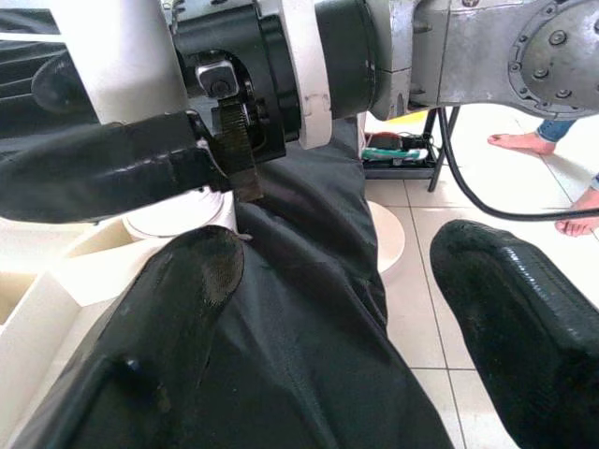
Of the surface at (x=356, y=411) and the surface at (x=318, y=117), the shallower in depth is the surface at (x=318, y=117).
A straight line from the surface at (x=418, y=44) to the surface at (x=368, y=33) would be 21 millimetres long.
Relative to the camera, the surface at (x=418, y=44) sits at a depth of 124 millimetres.
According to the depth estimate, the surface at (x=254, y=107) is 113 millimetres from the camera.
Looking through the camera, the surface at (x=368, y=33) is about 114 millimetres away.
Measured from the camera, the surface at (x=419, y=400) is 181 millimetres away.
